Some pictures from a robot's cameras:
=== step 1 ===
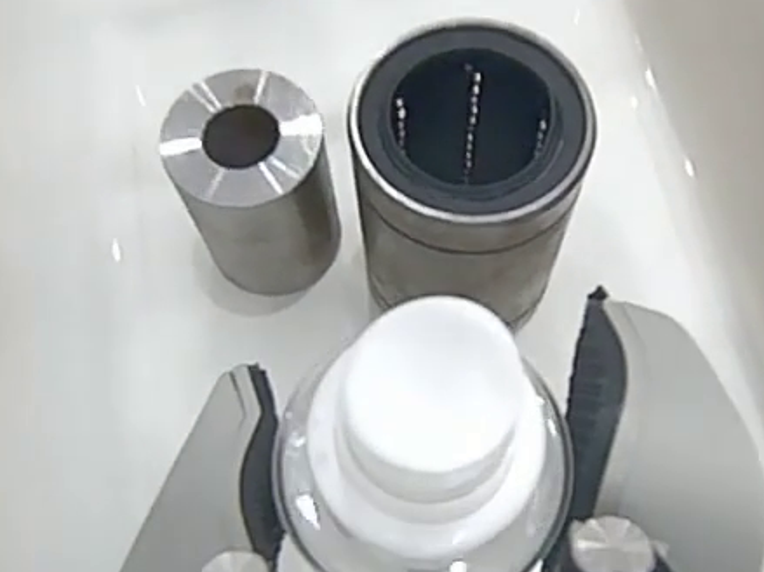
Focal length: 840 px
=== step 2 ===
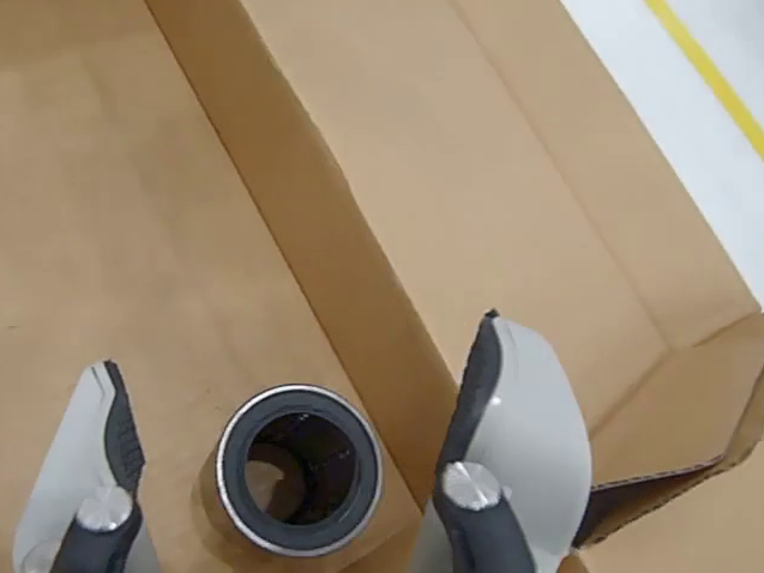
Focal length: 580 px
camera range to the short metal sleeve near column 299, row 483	23cm.
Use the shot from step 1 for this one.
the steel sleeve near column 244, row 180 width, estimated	4cm.
